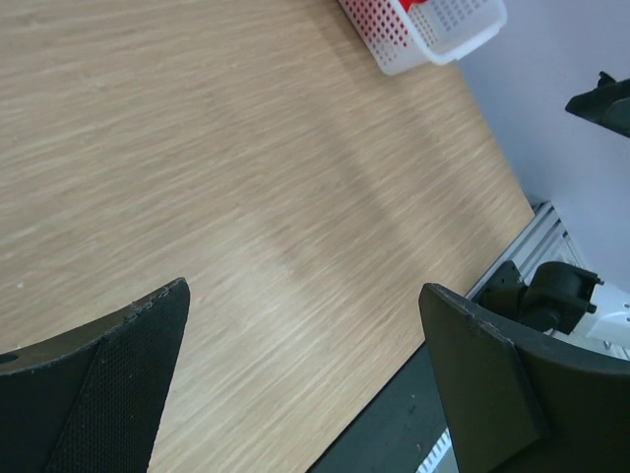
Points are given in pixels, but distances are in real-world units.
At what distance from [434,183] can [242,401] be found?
427mm

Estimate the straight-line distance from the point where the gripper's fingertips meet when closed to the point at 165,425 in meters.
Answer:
0.29

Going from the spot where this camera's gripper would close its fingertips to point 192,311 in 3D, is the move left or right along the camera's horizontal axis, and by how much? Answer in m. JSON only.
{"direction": "left", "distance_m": 0.121}

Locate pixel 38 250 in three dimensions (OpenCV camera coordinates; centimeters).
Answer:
(-24.2, 1.1, 33.5)

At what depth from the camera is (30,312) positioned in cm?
32.2

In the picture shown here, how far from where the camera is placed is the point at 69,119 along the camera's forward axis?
0.37 meters

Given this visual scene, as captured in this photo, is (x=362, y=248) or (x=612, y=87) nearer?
(x=612, y=87)

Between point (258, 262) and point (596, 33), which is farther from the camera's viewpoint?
point (596, 33)

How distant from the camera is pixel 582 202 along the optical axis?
0.74 metres

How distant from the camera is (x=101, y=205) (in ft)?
1.20

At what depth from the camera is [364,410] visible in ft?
1.52

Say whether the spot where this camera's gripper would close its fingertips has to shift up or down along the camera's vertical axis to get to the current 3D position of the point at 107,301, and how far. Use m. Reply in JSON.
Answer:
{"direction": "down", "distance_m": 0.039}

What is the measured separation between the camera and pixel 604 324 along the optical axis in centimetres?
46.2

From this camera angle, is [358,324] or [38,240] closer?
[38,240]

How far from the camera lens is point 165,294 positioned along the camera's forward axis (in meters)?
0.12

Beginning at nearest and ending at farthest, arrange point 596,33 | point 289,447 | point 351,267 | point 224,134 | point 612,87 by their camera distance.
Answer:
point 612,87
point 289,447
point 224,134
point 351,267
point 596,33

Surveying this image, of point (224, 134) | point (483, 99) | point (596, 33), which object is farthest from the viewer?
point (483, 99)

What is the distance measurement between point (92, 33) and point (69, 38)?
0.075 ft

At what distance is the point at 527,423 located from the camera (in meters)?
0.08

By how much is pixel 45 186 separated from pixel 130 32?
7.70 inches

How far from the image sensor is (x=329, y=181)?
1.668 ft

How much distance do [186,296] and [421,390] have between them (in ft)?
1.47

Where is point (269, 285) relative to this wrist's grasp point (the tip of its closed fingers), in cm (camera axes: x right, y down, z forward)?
(-4.9, 3.4, 28.7)

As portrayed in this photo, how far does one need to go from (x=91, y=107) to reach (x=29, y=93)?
0.05m

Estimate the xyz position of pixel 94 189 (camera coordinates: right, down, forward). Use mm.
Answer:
(-212, -47, 366)

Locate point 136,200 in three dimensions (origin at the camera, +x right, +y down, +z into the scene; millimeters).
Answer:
(-179, -38, 383)

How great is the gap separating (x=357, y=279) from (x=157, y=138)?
28.8 cm
